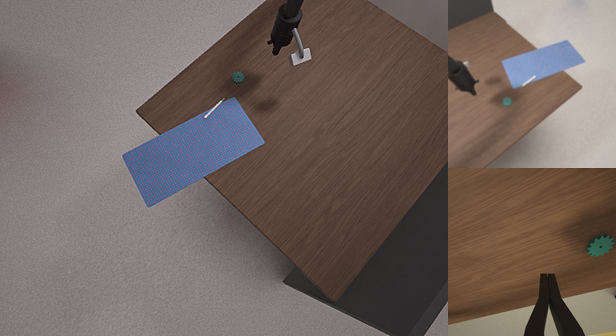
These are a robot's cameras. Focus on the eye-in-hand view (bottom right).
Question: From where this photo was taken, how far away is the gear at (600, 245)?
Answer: 8.3 inches

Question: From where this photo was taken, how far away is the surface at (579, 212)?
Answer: 7.0 inches

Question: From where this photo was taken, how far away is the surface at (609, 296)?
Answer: 77.8 inches

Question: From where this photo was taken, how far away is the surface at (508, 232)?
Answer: 7.7 inches

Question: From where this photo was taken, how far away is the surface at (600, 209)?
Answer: 7.0 inches

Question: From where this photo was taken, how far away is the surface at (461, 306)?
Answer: 13.7 inches

